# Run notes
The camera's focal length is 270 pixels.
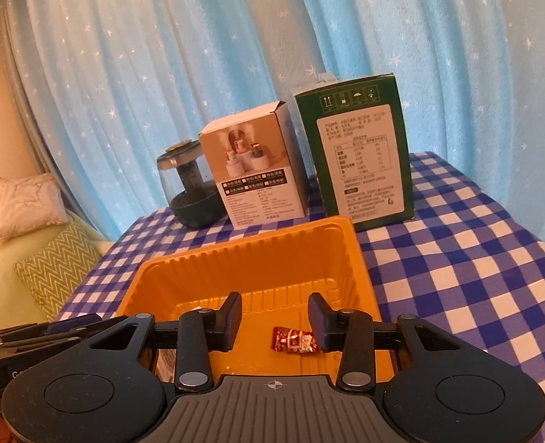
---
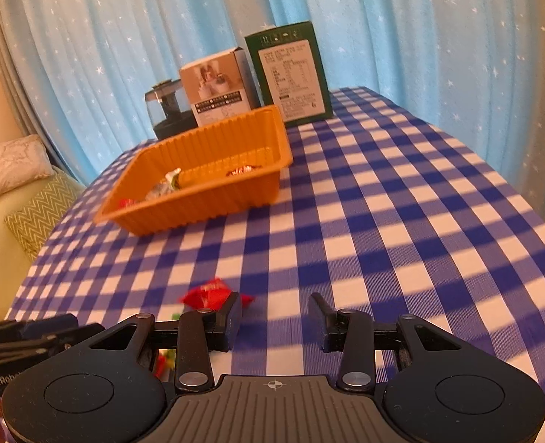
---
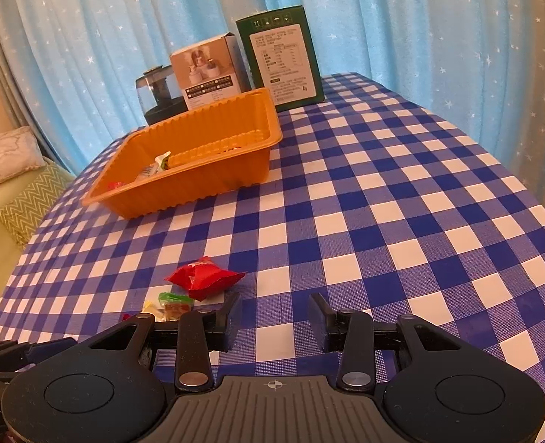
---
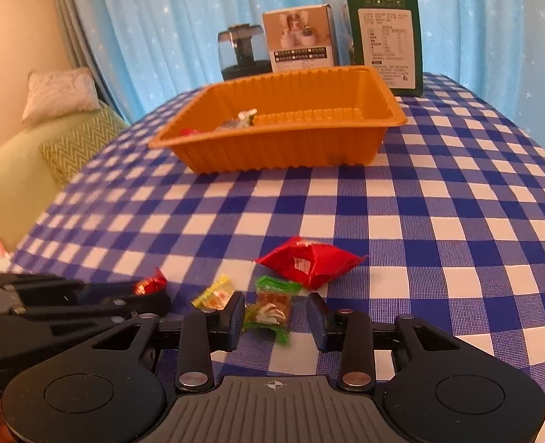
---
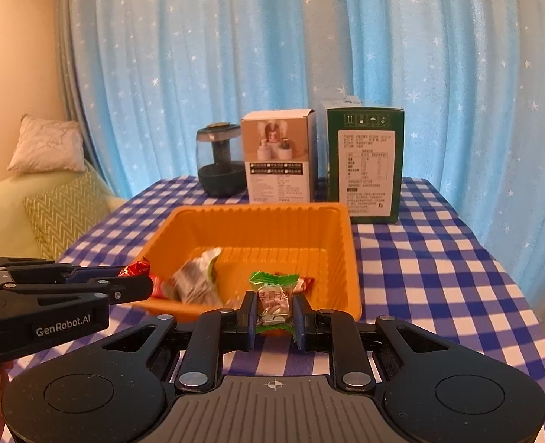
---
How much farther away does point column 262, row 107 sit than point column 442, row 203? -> 29.7 centimetres
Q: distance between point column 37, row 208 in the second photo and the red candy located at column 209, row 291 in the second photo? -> 129.9 centimetres
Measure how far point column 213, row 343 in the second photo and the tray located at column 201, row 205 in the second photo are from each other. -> 26.2 centimetres
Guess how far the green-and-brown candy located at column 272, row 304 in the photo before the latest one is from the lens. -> 16.2 centimetres
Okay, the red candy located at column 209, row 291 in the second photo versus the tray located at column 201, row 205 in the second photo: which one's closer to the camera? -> the red candy
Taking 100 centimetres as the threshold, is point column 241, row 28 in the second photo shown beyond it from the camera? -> no
